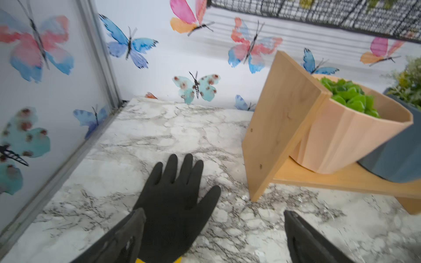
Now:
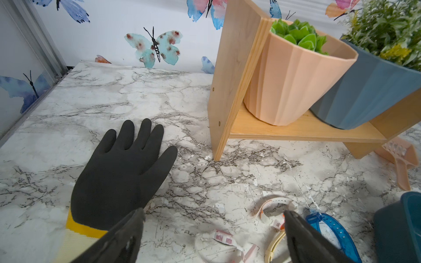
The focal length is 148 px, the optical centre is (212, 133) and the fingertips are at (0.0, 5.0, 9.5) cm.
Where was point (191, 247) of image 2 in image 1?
out of view
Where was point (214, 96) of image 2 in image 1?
[252, 136]
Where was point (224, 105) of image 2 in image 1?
[269, 152]
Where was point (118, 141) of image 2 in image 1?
[165, 174]
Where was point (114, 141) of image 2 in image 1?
[161, 174]
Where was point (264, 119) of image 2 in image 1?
[307, 166]
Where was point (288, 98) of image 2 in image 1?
[336, 152]
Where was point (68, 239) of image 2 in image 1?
out of view
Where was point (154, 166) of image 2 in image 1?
[199, 204]
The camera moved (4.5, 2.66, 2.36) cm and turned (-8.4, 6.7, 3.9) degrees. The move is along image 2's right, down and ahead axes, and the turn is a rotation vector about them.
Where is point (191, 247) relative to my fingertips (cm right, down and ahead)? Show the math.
In image 1: out of view, so can't triangulate
Depth by eye ~ 20.2 cm
Right of the camera ~ -2.8 cm
Down from the camera ~ 14.6 cm
From the fingertips = (right, down, depth) - fingertips = (-2.8, 14.6, 20.2) - (0.0, 5.0, 9.5) = (-2.8, 9.6, 10.7) cm
If I closed now, would that point be between the fingertips? no
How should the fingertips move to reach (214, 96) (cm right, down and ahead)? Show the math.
In image 1: (252, 136)
Lens distortion: small
Without the rotation = (252, 136) rotated by (8.4, -6.7, -3.9) degrees = (234, 112)
Parallax in x = 234 - 214 = 20 px
Pixels from centre = 234 - 212 = 22 px
Depth = (focal length * move right - pixels from centre * move ahead) / parallax = (148 * 4.5 - 22 * 2.36) / 20 = (666 - 51.92) / 20 = 614.08 / 20 = 30.7 cm
Right of the camera ~ 0.3 cm
Down from the camera ~ -7.3 cm
From the fingertips = (right, down, depth) - fingertips = (0.3, -7.3, 30.7) - (0.0, 5.0, 9.5) = (0.3, -12.3, 21.2) cm
If I closed now, would that point be between the fingertips? no
